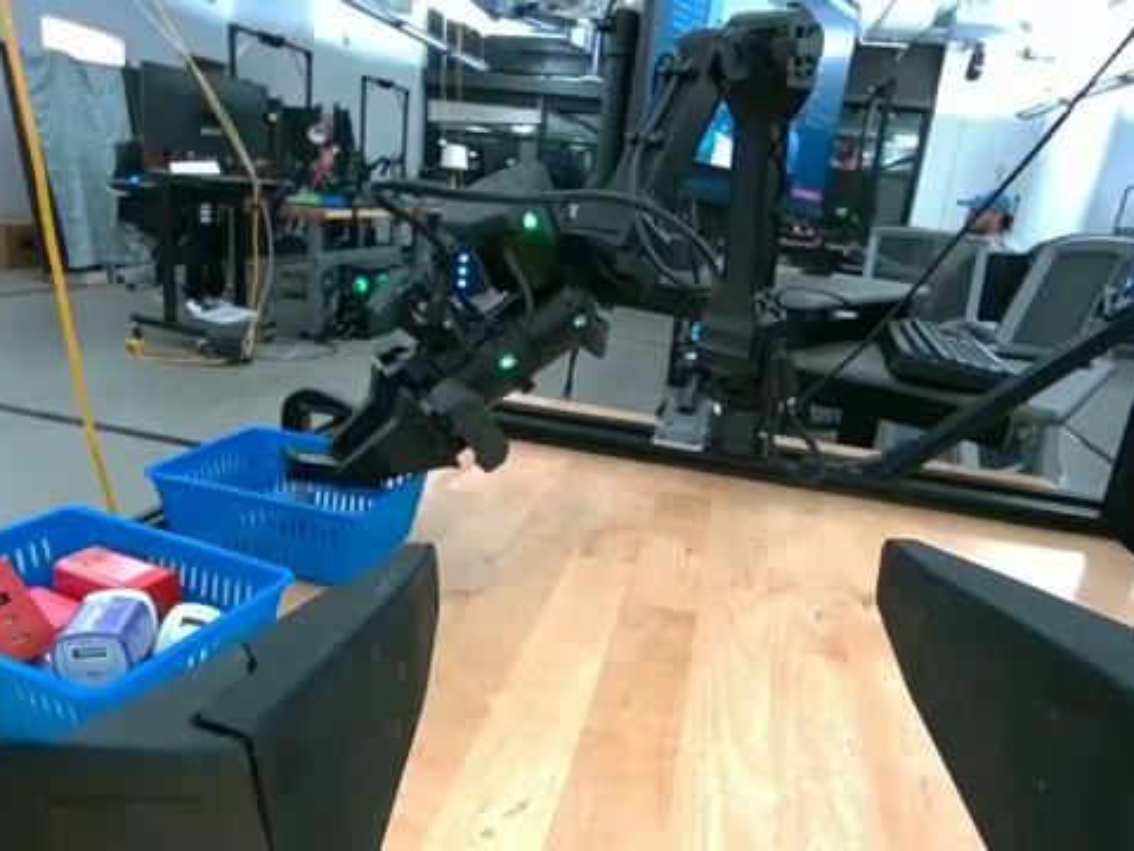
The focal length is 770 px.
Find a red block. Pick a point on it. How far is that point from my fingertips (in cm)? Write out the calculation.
Where the fingertips would meet: at (656, 567), depth ≈ 11.0 cm
Red block: at (93, 570), depth ≈ 36.7 cm
Ahead = object depth - fingertip depth = 36.7 - 11.0 = 25.7 cm
Right of the fingertips ≈ -24.8 cm
Down from the fingertips ≈ 4.7 cm
Distance = sqrt(ahead^2 + right^2 + down^2) = sqrt(25.7^2 + (-24.8)^2 + 4.7^2) = 36.0 cm
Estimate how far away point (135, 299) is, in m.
4.61
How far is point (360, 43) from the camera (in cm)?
445.8
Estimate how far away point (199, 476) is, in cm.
51.1
